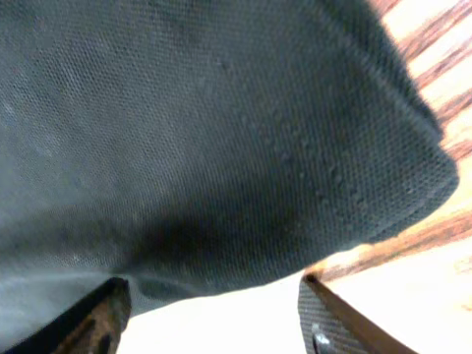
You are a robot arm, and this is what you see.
Operator: Compute the lateral displacement of the dark fabric at column 172, row 144 from the center of the fingertips. Use m. No need to be exact. Just the number. Count left as positive.
Robot: 0.01
Operator: What's the distance from my viewpoint to the dark fabric at column 172, row 144 in m? No need to be exact. Just the number.
Robot: 0.07
Operator: From the gripper's perspective, how far above or below its aim is the dark fabric at column 172, row 144 in m? No need to be exact. Just the number. Count down as positive.
Robot: -0.05
